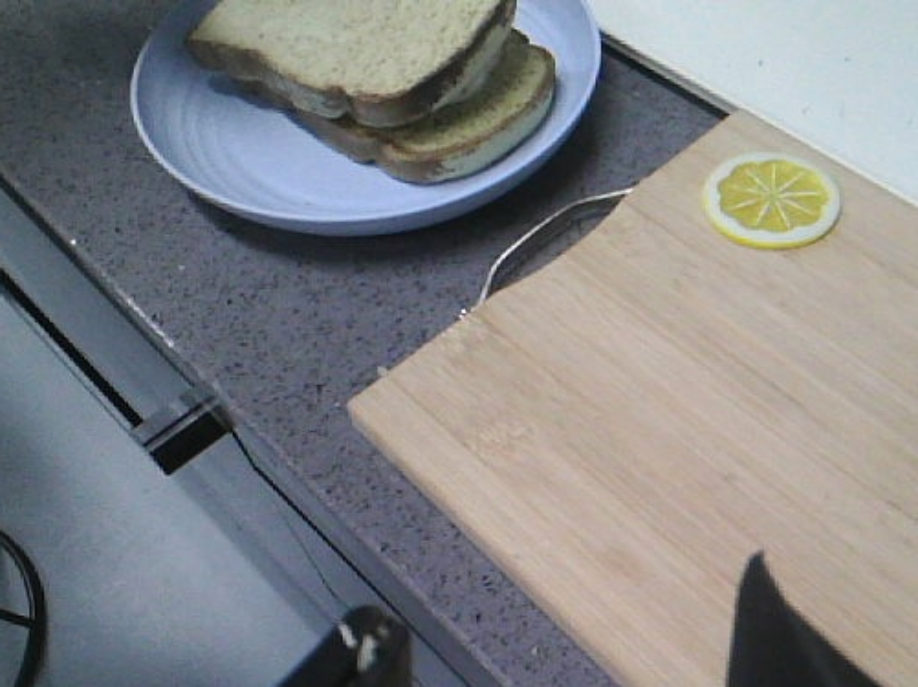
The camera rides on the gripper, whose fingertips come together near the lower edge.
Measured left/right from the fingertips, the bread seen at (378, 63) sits 7.9cm to the left.
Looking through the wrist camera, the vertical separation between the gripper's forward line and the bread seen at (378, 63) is 7.7cm up.
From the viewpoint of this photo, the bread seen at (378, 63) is 40.0cm away.
